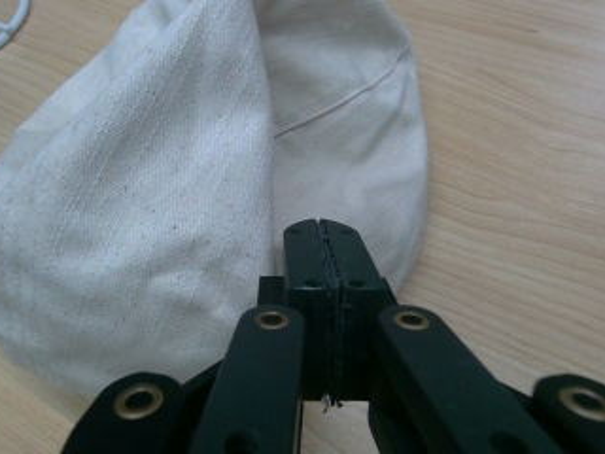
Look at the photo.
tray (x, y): not found
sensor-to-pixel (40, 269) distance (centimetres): 12
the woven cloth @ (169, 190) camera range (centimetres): 12
